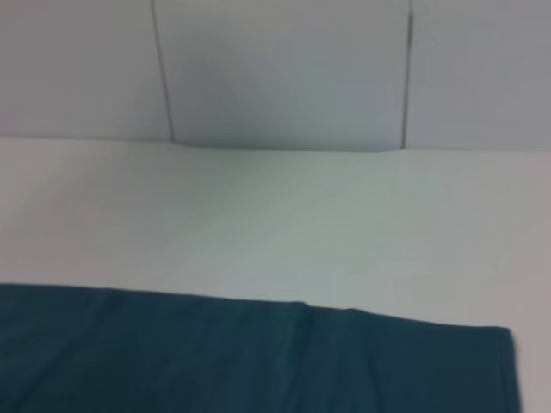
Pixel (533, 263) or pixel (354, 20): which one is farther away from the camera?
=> Pixel (354, 20)
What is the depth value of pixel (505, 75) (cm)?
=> 78 cm
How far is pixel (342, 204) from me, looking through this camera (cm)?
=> 68 cm
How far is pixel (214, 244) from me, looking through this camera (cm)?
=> 59 cm
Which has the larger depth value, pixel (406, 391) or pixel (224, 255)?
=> Pixel (224, 255)
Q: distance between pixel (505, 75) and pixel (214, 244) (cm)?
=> 51 cm
